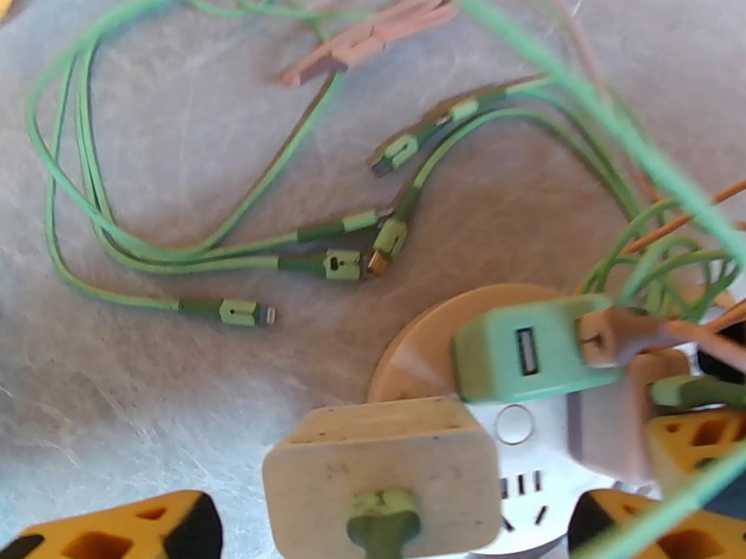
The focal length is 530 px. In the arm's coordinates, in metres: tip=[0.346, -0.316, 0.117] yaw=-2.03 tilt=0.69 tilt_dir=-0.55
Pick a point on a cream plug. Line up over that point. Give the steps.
Cream plug: pixel (386, 482)
Going straight down, the gripper lands at: (346, 475)
Error right in the image ~ 0.008 m
Error up in the image ~ -0.001 m
Image right, in the arm's axes = (cos(yaw), sin(yaw)) = (cos(-2.03), sin(-2.03)) = (-0.443, -0.896)
Image up, in the arm's axes = (-sin(yaw), cos(yaw)) = (0.896, -0.443)
Move = error right * image right + error up * image up = 0.008 * (-0.443, -0.896) + (-0.001) * (0.896, -0.443) = (-0.004, -0.007) m
Target = tip + move = (0.346, -0.316) + (-0.004, -0.007) = (0.342, -0.323) m
Distance to move = sqrt((-0.004)**2 + (-0.007)**2) = 0.008 m
Lined up before moving (within 0.02 m)? 0.008 < 0.02, so yes
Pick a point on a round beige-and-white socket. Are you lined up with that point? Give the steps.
Round beige-and-white socket: pixel (422, 337)
Going straight down, the gripper lands at: (346, 475)
Error right in the image ~ 0.033 m
Error up in the image ~ 0.035 m
Image right, in the arm's axes = (cos(yaw), sin(yaw)) = (cos(-2.03), sin(-2.03)) = (-0.443, -0.896)
Image up, in the arm's axes = (-sin(yaw), cos(yaw)) = (0.896, -0.443)
Move = error right * image right + error up * image up = 0.033 * (-0.443, -0.896) + 0.035 * (0.896, -0.443) = (0.017, -0.045) m
Target = tip + move = (0.346, -0.316) + (0.017, -0.045) = (0.363, -0.361) m
Distance to move = sqrt(0.017**2 + (-0.045)**2) = 0.048 m
Lined up (within 0.02 m)? 0.048 >= 0.02, so no
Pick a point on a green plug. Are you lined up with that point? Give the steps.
Green plug: pixel (531, 350)
Going straight down, the gripper lands at: (346, 475)
Error right in the image ~ 0.048 m
Error up in the image ~ 0.028 m
Image right, in the arm's axes = (cos(yaw), sin(yaw)) = (cos(-2.03), sin(-2.03)) = (-0.443, -0.896)
Image up, in the arm's axes = (-sin(yaw), cos(yaw)) = (0.896, -0.443)
Move = error right * image right + error up * image up = 0.048 * (-0.443, -0.896) + 0.028 * (0.896, -0.443) = (0.004, -0.055) m
Target = tip + move = (0.346, -0.316) + (0.004, -0.055) = (0.350, -0.371) m
Distance to move = sqrt(0.004**2 + (-0.055)**2) = 0.055 m
Lined up (within 0.02 m)? 0.055 >= 0.02, so no
